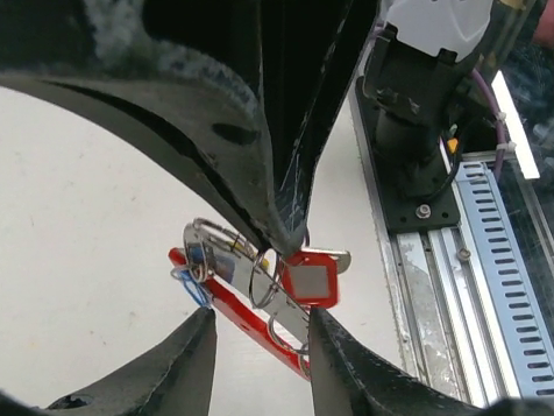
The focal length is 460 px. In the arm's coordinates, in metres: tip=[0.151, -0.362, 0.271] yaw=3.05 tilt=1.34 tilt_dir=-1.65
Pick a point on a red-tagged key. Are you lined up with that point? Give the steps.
Red-tagged key: at (311, 273)
Spot straight below the gripper: (263, 316)
Gap right in the picture ≈ 0.016 m
Gap up in the picture ≈ 0.019 m
Picture right, in the arm's axes = (cos(yaw), sin(yaw)) = (cos(3.05), sin(3.05)) = (-0.996, 0.091)
Picture up, in the arm's axes = (-sin(yaw), cos(yaw)) = (-0.091, -0.996)
Move = gap right × picture right + gap up × picture up = 0.016 × (-0.996, 0.091) + 0.019 × (-0.091, -0.996) = (-0.018, -0.017) m
Goal = tip + move = (0.151, -0.362) + (-0.018, -0.017) = (0.133, -0.379) m
Length of the move = √((-0.018)² + (-0.017)²) = 0.025 m
Lined up (within 0.02 m)? 0.025 ≥ 0.02, so no
